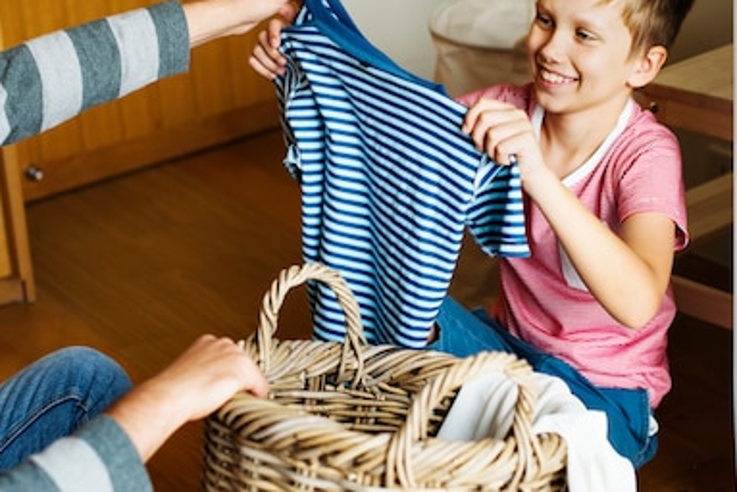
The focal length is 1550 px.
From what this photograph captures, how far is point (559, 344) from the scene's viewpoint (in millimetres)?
1931

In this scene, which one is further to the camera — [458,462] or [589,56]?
[589,56]

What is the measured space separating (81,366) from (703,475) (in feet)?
3.03

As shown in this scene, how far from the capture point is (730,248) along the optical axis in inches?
108

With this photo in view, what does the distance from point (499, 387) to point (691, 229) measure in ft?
2.76

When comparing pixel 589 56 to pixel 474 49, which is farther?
pixel 474 49

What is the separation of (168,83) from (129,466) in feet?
6.74

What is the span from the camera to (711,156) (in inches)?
110

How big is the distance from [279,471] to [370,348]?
28 cm

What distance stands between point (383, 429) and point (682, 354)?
0.99 metres

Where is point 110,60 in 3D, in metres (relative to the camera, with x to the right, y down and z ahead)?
(-0.28, -0.20, 1.71)

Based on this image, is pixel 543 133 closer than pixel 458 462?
No

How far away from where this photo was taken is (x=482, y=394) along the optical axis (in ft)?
5.26

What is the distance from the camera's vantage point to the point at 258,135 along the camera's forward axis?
344 cm

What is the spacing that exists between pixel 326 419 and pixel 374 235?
0.41 meters

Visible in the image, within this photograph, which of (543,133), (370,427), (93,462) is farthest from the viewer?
(543,133)

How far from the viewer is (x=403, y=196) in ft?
5.65

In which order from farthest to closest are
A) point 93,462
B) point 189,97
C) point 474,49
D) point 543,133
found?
point 189,97, point 474,49, point 543,133, point 93,462

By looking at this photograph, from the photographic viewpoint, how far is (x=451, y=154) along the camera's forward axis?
5.41ft

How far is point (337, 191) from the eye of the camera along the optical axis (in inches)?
71.1

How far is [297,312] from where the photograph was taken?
2662 millimetres

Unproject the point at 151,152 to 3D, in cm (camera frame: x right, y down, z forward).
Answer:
(-46, -20, 330)

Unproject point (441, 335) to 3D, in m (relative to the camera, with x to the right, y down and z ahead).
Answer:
(0.09, 0.11, 1.86)
